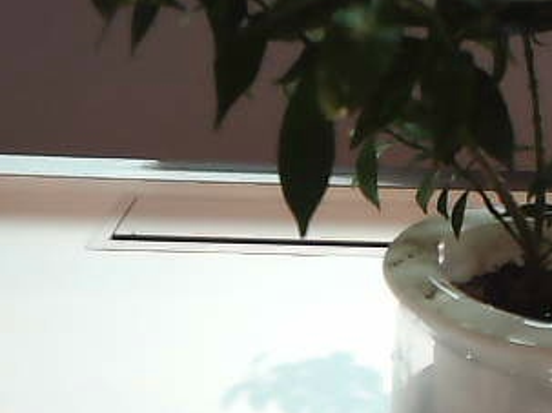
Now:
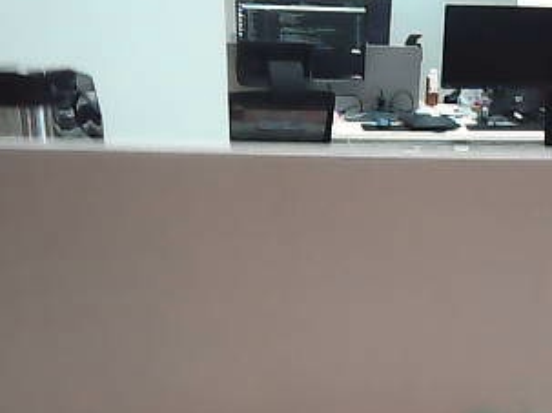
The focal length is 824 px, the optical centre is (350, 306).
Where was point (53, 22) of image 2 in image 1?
out of view
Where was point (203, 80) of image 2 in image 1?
out of view
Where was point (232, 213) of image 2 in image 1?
out of view
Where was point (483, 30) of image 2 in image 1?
out of view
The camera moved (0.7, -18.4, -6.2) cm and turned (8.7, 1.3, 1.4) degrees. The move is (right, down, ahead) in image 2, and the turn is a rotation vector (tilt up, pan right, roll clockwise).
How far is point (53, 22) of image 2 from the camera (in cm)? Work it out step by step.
In image 1: out of view, so can't triangulate
Depth ≈ 212.2 cm
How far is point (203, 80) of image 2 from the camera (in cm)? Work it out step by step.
In image 1: out of view, so can't triangulate
Depth ≈ 243.1 cm
